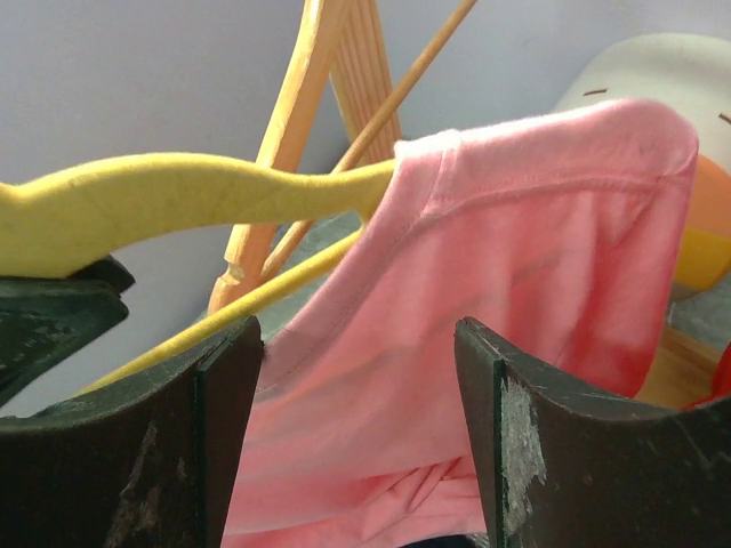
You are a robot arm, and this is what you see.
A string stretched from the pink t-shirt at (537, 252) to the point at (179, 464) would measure 151 millimeters.
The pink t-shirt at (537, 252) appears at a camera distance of 185 millimeters.
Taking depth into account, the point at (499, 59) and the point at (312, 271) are 558 millimeters apart.
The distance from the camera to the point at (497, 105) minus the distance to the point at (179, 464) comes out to 566 millimeters.
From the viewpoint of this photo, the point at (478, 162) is 141 millimeters away.
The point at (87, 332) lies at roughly 110 millimeters from the camera.
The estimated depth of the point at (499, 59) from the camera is 592 millimeters.
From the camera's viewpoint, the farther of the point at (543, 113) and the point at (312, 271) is the point at (543, 113).
